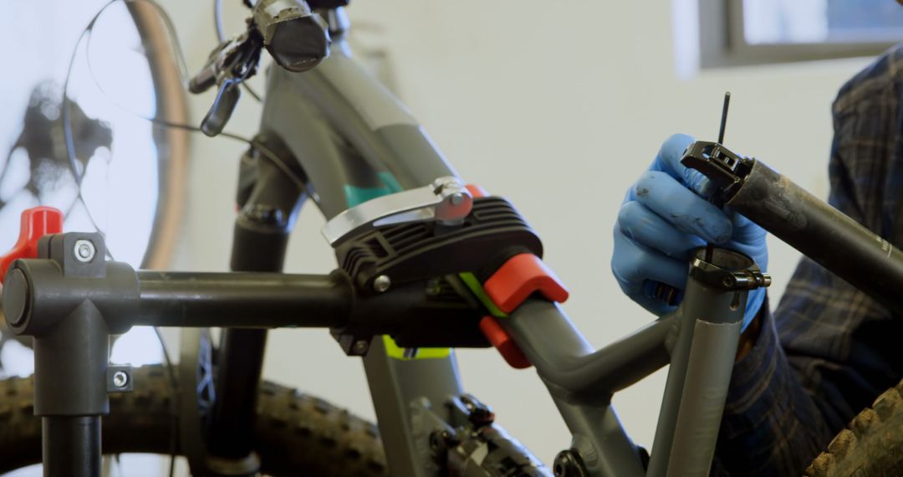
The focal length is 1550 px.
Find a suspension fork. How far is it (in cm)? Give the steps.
Location: (252, 254)
Endpoints: (226, 458), (278, 141)
Size in the image = sqrt((278 - 226)^2 + (458 - 141)^2) = 321 px
Actual size: about 29.3 cm
Distance = focal length * actual size / size in the image = 1550 * 29.3 / 321 = 141.5 cm
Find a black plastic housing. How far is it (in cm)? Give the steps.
Location: (441, 246)
Endpoints: (339, 264), (533, 231)
Size in the image = sqrt((533 - 339)^2 + (264 - 231)^2) = 197 px
Actual size: about 13.2 cm
Distance = focal length * actual size / size in the image = 1550 * 13.2 / 197 = 103.9 cm
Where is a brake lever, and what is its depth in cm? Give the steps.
Location: (221, 108)
Endpoints: (206, 135), (236, 79)
Size in the image = sqrt((236 - 206)^2 + (135 - 79)^2) = 64 px
Actual size: about 4.5 cm
Distance = focal length * actual size / size in the image = 1550 * 4.5 / 64 = 109.0 cm
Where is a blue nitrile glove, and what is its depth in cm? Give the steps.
Location: (676, 230)
Endpoints: (647, 171), (743, 328)
Size in the image = sqrt((743 - 647)^2 + (328 - 171)^2) = 184 px
Actual size: about 12.0 cm
Distance = focal length * actual size / size in the image = 1550 * 12.0 / 184 = 101.1 cm
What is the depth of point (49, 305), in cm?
94.9
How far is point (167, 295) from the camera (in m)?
0.98
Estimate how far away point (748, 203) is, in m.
0.86
